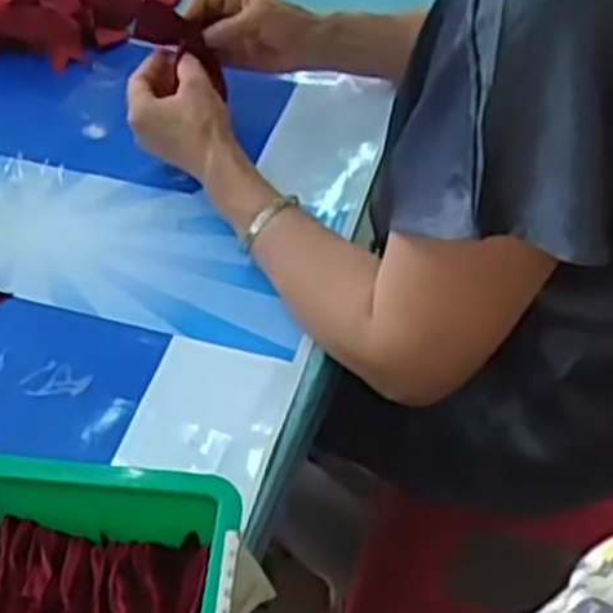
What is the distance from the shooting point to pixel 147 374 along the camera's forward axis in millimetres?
749

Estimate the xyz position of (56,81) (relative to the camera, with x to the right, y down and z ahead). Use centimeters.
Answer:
(-27.5, -24.7, 104.5)

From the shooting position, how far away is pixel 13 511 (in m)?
0.606

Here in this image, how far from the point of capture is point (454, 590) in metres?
1.172

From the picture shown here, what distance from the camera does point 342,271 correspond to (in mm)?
721

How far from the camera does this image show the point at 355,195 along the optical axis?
88.7 cm

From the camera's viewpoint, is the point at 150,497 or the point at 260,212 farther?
the point at 260,212

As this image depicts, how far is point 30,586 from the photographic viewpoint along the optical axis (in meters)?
0.579

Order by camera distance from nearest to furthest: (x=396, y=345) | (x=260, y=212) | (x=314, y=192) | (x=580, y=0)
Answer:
1. (x=580, y=0)
2. (x=396, y=345)
3. (x=260, y=212)
4. (x=314, y=192)

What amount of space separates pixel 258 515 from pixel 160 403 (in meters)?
0.116

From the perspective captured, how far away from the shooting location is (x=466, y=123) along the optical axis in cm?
57.9

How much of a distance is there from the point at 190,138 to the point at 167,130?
21mm

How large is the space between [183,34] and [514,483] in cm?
48.5

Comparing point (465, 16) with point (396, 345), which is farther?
point (396, 345)

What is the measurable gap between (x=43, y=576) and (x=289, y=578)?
0.833 m

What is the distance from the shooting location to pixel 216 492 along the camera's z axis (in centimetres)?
58.0

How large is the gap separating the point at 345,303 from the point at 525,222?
164mm

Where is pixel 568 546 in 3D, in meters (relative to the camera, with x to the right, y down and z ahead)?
(0.272, 0.253, 1.059)

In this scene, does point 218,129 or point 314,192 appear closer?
point 218,129

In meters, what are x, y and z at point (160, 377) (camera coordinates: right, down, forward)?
(-0.113, 0.055, 0.742)

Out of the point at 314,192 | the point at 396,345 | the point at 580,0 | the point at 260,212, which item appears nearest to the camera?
the point at 580,0

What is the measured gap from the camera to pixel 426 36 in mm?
640

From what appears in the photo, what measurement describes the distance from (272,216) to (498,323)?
20.3 centimetres
